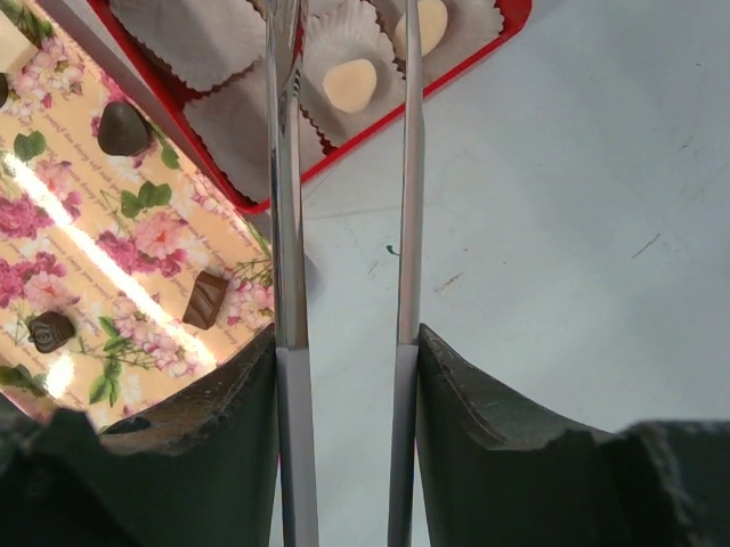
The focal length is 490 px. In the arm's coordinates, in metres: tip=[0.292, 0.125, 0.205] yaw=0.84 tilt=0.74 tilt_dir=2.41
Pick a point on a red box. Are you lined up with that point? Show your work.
Red box: pixel (171, 91)
Where the gripper would land if lowered vertically: (349, 260)
Gap right in the image ≈ -0.114 m
Gap up in the image ≈ 0.112 m
Image right, in the arm's axes = (cos(yaw), sin(yaw)) = (cos(0.84), sin(0.84)) = (0.667, 0.745)
Image up, in the arm's axes = (-sin(yaw), cos(yaw)) = (-0.745, 0.667)
Move = gap right * image right + gap up * image up = -0.114 * (0.667, 0.745) + 0.112 * (-0.745, 0.667) = (-0.159, -0.010) m
Goal = tip + move = (0.292, 0.125) + (-0.159, -0.010) = (0.133, 0.115) m
Distance to move = sqrt((-0.159)^2 + (-0.010)^2) = 0.159 m
Lined up (within 0.02 m)? 0.159 >= 0.02, so no
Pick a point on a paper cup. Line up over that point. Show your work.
Paper cup: pixel (201, 34)
Where the gripper would land if lowered vertically: (349, 260)
Gap right in the image ≈ -0.094 m
Gap up in the image ≈ 0.148 m
Image right, in the arm's axes = (cos(yaw), sin(yaw)) = (cos(0.84), sin(0.84)) = (0.667, 0.745)
Image up, in the arm's axes = (-sin(yaw), cos(yaw)) = (-0.745, 0.667)
Move = gap right * image right + gap up * image up = -0.094 * (0.667, 0.745) + 0.148 * (-0.745, 0.667) = (-0.173, 0.029) m
Goal = tip + move = (0.292, 0.125) + (-0.173, 0.029) = (0.119, 0.154) m
Distance to move = sqrt((-0.173)^2 + 0.029^2) = 0.175 m
Lined up before moving (within 0.02 m)? 0.175 >= 0.02, so no
